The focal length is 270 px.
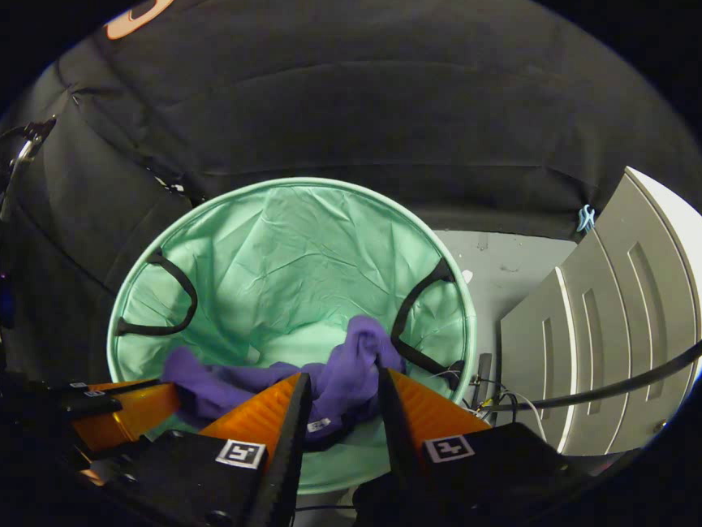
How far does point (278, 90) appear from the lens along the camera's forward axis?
50.2cm

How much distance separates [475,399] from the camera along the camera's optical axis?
51.1 cm

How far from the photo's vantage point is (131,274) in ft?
0.746

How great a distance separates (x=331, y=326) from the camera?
0.577 meters

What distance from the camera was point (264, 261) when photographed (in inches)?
16.00

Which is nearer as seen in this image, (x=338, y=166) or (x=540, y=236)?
(x=338, y=166)

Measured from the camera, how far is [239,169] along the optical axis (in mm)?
764

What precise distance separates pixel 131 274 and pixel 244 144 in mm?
619

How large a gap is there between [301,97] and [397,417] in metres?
0.724

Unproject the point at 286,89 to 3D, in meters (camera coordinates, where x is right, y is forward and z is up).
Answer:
(-0.155, 0.503, 0.502)

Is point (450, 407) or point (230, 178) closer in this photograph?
point (450, 407)

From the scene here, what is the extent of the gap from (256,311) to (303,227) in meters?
0.211

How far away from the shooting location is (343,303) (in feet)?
1.725

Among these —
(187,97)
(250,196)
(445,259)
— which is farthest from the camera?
(187,97)

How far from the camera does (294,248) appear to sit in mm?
410

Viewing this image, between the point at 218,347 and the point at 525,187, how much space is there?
1035 mm

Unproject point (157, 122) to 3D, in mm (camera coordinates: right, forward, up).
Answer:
(-605, 528, 521)
